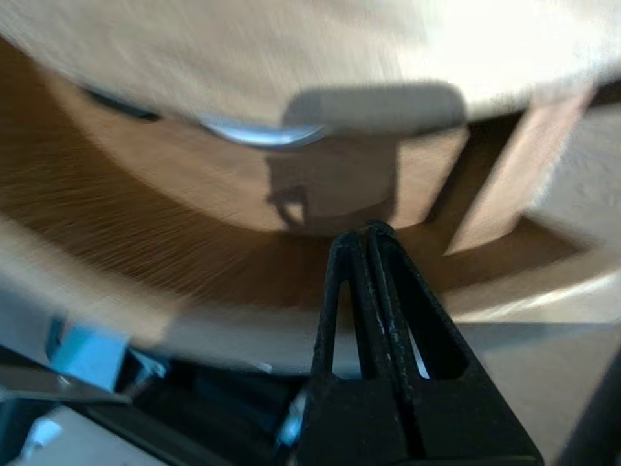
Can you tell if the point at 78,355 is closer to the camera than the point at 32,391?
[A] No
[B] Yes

[A]

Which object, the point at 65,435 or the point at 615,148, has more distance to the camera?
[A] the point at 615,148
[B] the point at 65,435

[A]

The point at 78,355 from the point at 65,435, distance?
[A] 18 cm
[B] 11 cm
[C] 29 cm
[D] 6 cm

[C]

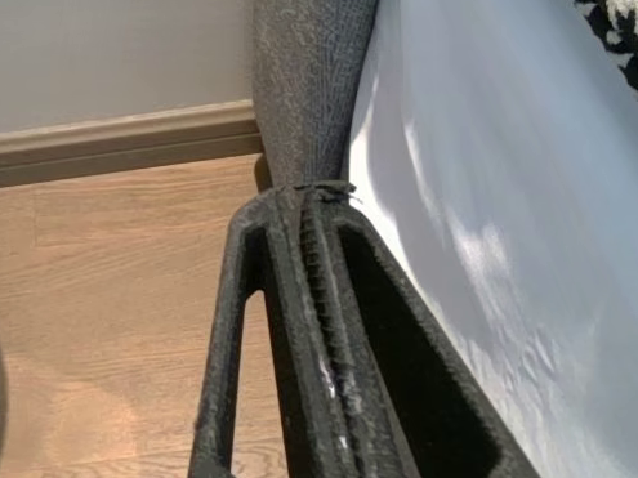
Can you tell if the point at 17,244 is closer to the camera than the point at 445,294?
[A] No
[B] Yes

[A]

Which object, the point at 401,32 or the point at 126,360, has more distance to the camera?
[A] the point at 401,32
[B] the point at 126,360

[B]

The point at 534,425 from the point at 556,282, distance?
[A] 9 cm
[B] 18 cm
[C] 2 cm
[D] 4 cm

[A]

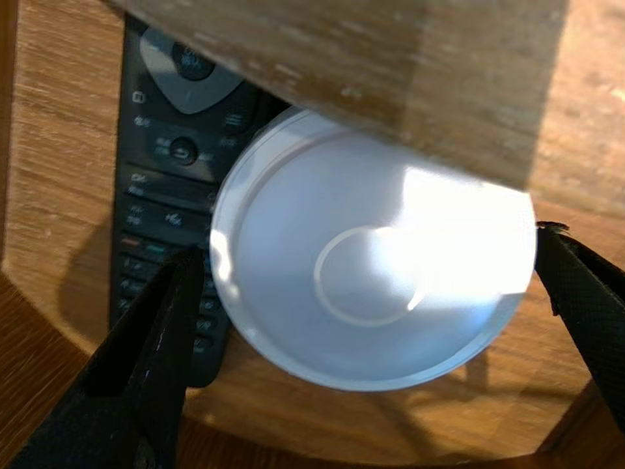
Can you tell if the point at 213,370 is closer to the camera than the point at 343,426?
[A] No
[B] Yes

[B]

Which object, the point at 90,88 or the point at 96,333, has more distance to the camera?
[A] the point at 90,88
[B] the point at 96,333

[B]

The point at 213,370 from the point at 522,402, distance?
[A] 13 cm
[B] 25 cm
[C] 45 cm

[A]

